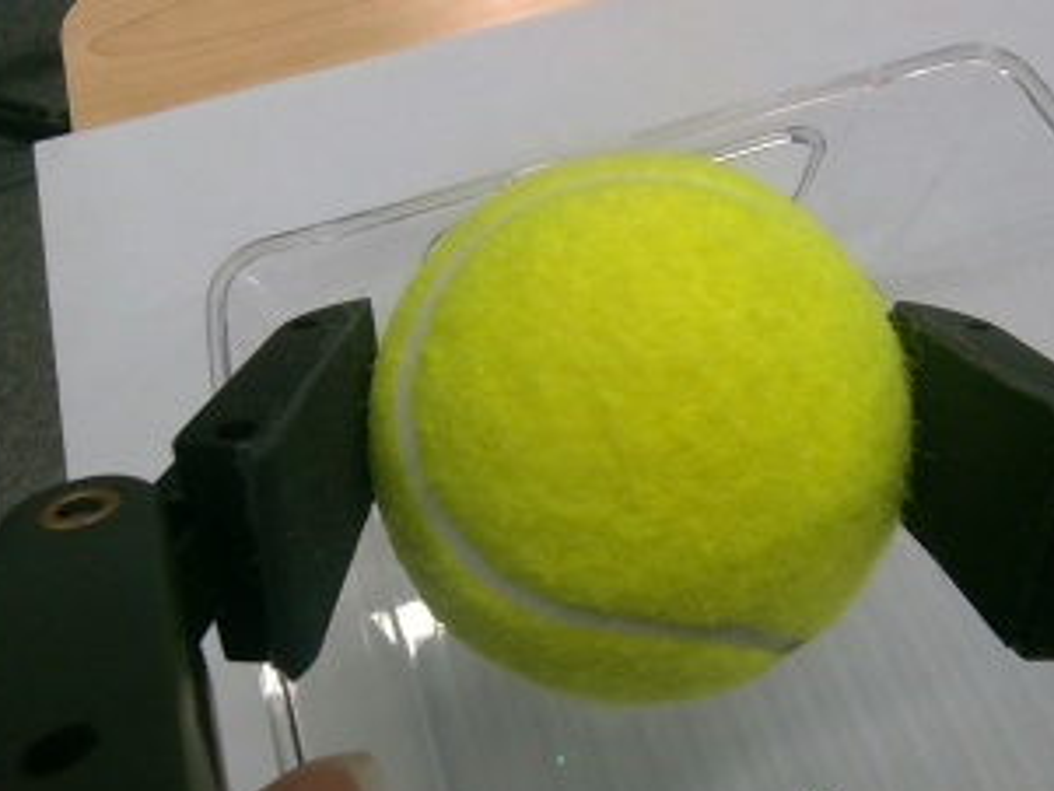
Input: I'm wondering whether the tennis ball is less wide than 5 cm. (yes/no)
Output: No
